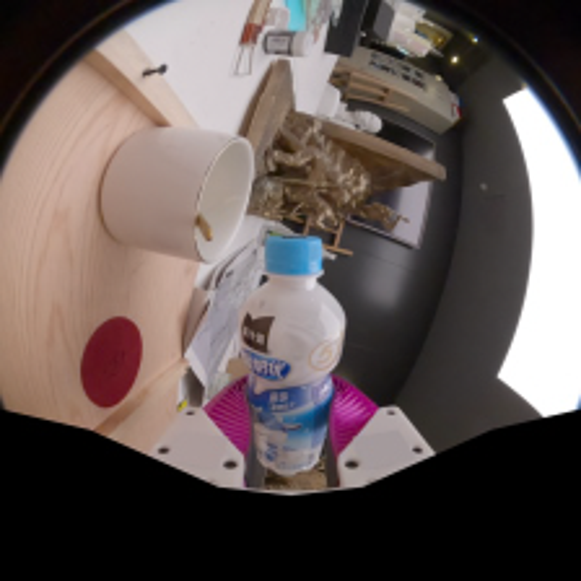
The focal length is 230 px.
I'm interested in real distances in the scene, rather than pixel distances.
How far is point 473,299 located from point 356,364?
160.4 cm

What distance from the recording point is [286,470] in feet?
0.43

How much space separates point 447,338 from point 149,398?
2.76 meters

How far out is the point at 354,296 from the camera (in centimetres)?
244.2

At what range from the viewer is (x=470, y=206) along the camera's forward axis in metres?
1.98

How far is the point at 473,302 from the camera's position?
1807mm

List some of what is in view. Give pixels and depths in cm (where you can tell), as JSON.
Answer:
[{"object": "dark floor", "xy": [455, 286], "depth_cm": 217.1}, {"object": "white cup", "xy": [175, 188], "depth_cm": 9.0}, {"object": "round dark red coaster", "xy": [112, 359], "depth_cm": 14.3}, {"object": "small plastic water bottle", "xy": [289, 364]}, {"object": "pale wooden table", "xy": [79, 273]}]

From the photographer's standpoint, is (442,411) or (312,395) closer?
(312,395)

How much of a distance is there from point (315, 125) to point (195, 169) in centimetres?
38.4

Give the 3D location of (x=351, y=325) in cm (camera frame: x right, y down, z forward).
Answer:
(67.9, 41.3, 250.8)

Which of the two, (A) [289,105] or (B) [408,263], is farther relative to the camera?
(B) [408,263]

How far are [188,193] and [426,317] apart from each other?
297.2cm

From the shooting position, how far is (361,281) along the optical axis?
7.892 feet

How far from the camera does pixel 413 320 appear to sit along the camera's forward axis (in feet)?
8.14

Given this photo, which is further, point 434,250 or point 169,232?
point 434,250

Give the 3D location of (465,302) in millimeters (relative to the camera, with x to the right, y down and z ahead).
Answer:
(1907, 141, 1936)

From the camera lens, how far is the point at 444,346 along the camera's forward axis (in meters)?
2.11

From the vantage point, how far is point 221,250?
0.517 feet
